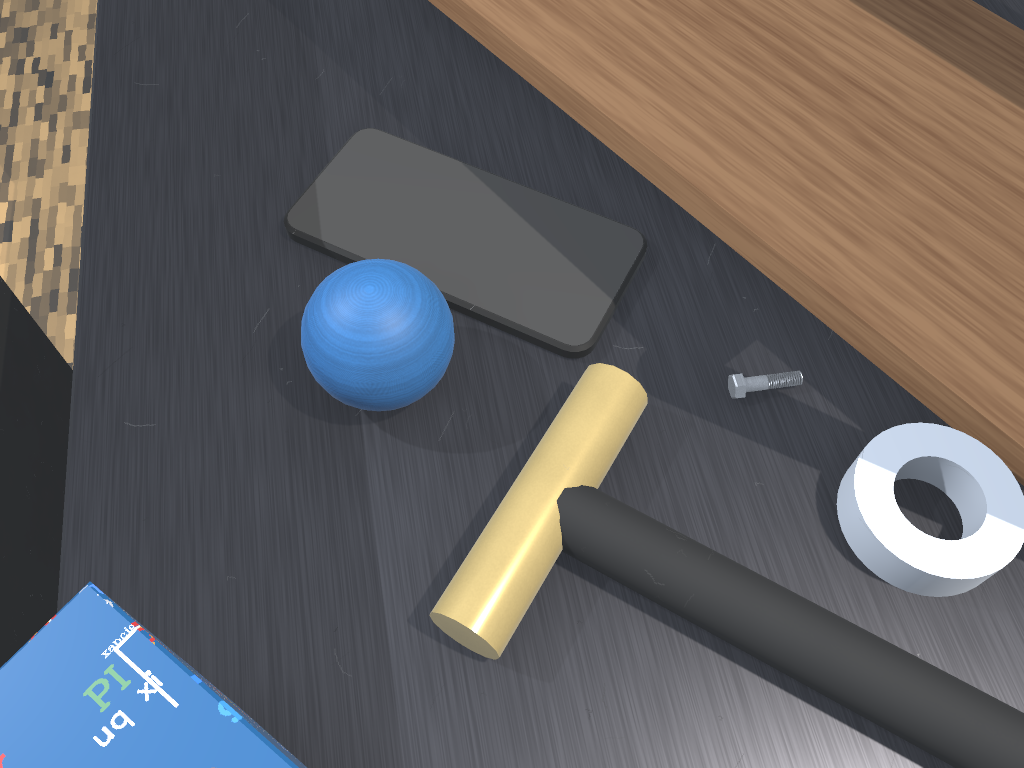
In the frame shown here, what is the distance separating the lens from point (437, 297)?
1.068ft

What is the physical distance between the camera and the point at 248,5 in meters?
0.478

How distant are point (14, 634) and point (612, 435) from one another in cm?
77.6

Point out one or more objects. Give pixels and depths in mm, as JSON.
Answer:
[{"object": "ball", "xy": [377, 334], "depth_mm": 308}, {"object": "hammer", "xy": [698, 589], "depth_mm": 292}]

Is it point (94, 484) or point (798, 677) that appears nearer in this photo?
point (798, 677)

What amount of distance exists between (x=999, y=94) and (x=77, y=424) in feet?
1.422

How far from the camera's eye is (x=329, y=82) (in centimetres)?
44.8

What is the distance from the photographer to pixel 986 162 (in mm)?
402

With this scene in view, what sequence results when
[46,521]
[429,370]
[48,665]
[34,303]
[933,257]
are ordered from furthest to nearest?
[34,303]
[46,521]
[933,257]
[429,370]
[48,665]

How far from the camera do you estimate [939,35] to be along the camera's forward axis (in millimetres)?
447

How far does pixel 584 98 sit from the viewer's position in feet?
1.380

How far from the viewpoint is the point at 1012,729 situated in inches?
10.61

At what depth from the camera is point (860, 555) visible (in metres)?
0.321

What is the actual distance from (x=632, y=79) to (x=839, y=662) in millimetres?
278

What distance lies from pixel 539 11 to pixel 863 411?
9.99 inches

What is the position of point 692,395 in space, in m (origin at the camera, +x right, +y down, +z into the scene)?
(0.072, 0.005, 0.358)

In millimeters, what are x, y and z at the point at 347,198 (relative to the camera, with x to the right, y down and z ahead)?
(-73, -82, 398)

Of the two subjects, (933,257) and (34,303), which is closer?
(933,257)
